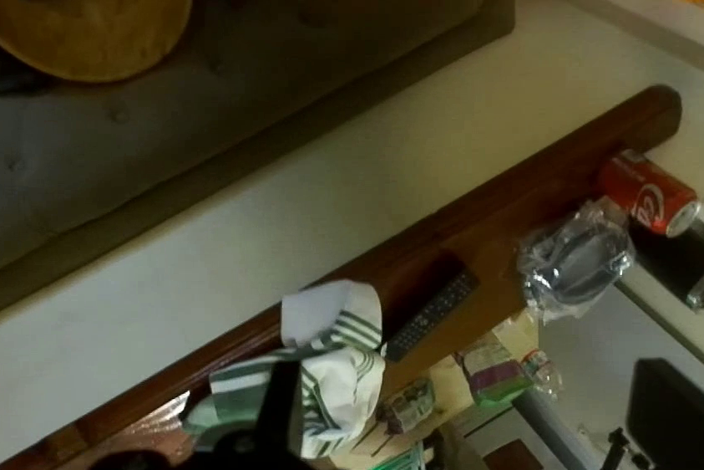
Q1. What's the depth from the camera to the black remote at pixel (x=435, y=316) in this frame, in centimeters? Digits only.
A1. 80.5

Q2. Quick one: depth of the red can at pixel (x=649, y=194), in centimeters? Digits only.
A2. 75.6

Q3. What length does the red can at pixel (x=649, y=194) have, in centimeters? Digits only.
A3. 13.2

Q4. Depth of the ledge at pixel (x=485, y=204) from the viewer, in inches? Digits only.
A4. 30.1

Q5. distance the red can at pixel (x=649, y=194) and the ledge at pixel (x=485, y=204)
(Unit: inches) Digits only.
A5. 7.9

